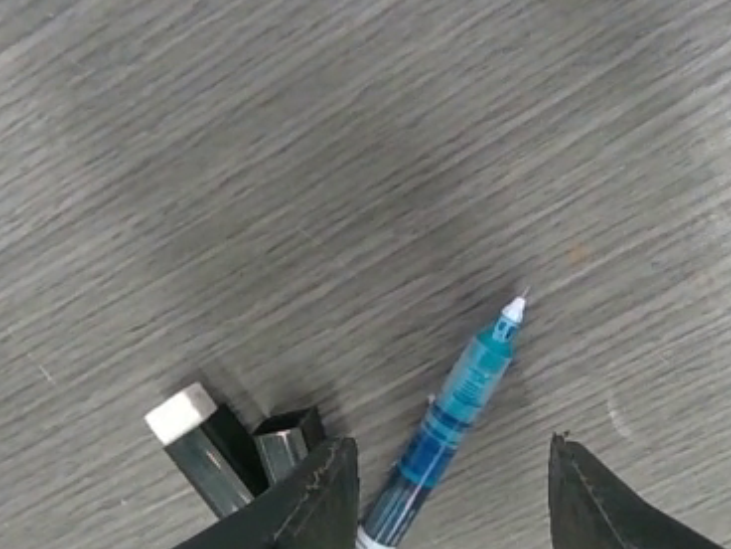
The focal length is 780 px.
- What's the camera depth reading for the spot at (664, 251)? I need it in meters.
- about 0.152 m
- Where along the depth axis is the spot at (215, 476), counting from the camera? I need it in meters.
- about 0.166 m
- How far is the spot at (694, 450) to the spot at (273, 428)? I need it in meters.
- about 0.090 m
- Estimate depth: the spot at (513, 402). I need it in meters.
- about 0.163 m
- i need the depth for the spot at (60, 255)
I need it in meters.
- about 0.176 m
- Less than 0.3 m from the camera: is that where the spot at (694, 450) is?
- yes
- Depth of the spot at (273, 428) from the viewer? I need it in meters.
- about 0.165 m
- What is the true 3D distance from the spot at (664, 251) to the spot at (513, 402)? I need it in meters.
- about 0.044 m
